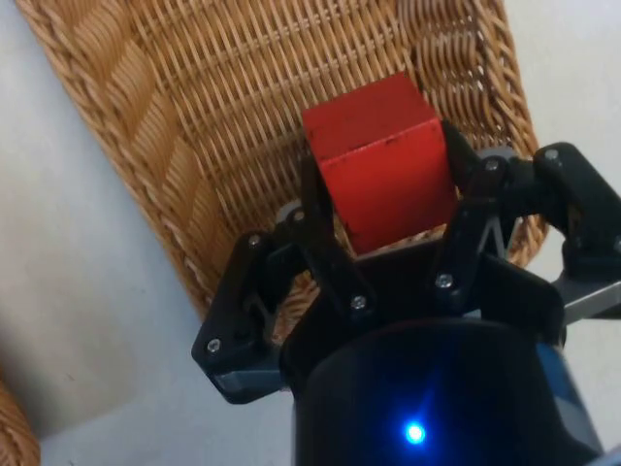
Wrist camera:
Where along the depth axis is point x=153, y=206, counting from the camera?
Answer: ~26.7 cm
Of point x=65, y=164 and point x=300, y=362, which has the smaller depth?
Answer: point x=300, y=362
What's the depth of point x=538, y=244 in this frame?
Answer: ~32.4 cm
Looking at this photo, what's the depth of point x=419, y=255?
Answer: ~15.5 cm
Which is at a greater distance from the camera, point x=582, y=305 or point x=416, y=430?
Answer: point x=582, y=305
